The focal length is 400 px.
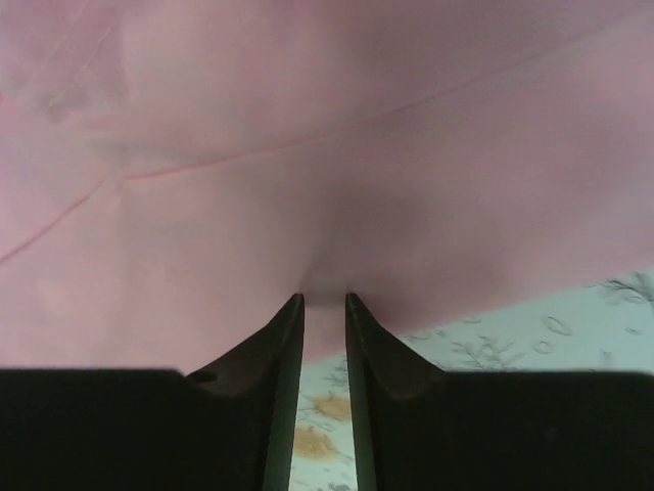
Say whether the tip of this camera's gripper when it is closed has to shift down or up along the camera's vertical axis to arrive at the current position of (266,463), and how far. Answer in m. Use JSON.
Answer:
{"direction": "down", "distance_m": 0.018}

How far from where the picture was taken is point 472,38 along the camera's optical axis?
9.8cm

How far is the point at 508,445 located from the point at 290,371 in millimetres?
79

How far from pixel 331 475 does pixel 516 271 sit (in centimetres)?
16.6

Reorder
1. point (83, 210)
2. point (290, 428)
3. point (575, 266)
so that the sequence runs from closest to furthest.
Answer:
1. point (290, 428)
2. point (575, 266)
3. point (83, 210)

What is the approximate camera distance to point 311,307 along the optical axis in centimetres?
15.8

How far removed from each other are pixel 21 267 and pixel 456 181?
0.188 metres

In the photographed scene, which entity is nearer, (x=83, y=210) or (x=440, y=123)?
(x=440, y=123)

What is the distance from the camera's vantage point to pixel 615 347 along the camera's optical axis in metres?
0.142

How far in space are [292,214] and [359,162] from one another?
2.9cm

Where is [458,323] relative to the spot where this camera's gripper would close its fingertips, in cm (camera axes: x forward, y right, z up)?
(0.0, 5.0, -0.8)

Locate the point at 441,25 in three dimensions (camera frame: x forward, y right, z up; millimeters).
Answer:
(98, 28, 55)

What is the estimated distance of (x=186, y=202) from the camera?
14.2 cm

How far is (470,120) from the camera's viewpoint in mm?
109

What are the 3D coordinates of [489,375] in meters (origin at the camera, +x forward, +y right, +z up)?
(0.034, 0.014, -0.011)

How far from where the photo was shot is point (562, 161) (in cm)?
11.0

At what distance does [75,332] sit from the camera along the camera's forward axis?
0.652ft

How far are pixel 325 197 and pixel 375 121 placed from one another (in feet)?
0.095

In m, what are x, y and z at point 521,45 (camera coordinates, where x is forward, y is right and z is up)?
(0.097, 0.047, 0.050)

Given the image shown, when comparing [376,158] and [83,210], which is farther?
[83,210]

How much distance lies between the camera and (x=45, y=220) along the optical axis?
0.526 ft

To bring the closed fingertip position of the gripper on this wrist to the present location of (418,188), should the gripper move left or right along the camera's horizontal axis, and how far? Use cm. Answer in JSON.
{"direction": "right", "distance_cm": 2.9}

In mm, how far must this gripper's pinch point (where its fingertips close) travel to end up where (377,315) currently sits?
22

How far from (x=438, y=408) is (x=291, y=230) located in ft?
0.345

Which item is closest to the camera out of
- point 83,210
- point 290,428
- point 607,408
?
point 607,408

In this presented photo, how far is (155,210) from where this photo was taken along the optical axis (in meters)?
0.146

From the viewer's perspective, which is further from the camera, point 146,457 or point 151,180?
point 151,180
